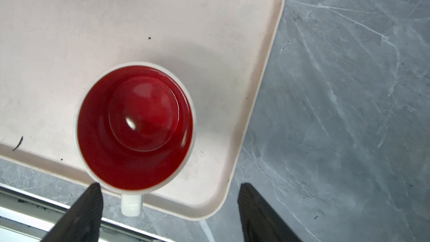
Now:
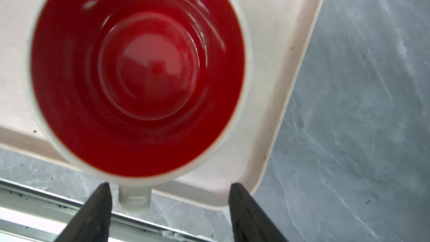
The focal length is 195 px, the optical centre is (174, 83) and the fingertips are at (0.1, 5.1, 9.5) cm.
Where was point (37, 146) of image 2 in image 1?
[64, 170]
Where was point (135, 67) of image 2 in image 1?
[134, 114]
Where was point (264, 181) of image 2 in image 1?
[230, 199]
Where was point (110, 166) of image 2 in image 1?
[116, 182]
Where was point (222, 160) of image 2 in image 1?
[198, 181]
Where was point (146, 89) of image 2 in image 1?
[140, 129]
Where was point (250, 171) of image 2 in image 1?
[219, 191]
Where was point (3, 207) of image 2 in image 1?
[33, 217]
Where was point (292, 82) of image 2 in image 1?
[246, 123]
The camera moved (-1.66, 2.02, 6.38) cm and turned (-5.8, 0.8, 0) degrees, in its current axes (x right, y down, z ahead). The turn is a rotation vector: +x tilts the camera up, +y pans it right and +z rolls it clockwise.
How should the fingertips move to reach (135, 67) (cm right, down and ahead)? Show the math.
In image 1: (134, 114)
Lens distortion: small, but non-square pixels can throw off triangulation
Depth ≈ 14.4 cm
Right of the camera = (x - centre x) · depth / focal length = (135 - 174) · 14.4 / 195 = -2.9 cm
Down from the camera = (y - centre y) · depth / focal length = (67 - 83) · 14.4 / 195 = -1.2 cm
Offset = (right, down, depth) - fingertips = (-2.9, -1.2, 14.4) - (0.1, 5.1, 9.5) = (-3.0, -6.3, 4.9) cm
If I closed now, would that point be between the fingertips? no
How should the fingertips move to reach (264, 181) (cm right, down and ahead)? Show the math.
In image 1: (230, 199)
Lens distortion: small
Corrected for the turn = (230, 199) rotated by (5.8, -0.8, 0) degrees = (224, 173)
Shift in x = 224 - 264 = -40 px
Pixels from centre = 224 - 174 = 50 px
Depth = (focal length · move right - pixels from centre · move ahead) / shift = (195 · (-1.66) - 50 · 6.38) / (-40) = (-323.7 - 319) / (-40) = -642.7 / (-40) = 16.1 cm
Right of the camera ≈ 7.4 cm
Down from the camera ≈ 7.5 cm
Offset = (right, down, depth) - fingertips = (7.4, 7.5, 16.1) - (0.1, 5.1, 9.5) = (7.3, 2.4, 6.6) cm
If I closed now, would that point be between the fingertips? no
